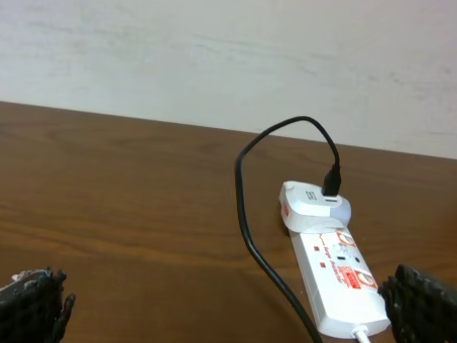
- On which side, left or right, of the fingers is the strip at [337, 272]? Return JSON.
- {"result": "right"}
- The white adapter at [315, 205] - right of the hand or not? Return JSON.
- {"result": true}
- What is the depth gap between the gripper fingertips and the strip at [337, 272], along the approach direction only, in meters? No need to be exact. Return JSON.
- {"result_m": 0.17}
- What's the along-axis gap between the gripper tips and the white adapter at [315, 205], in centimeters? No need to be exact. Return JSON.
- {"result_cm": 23}
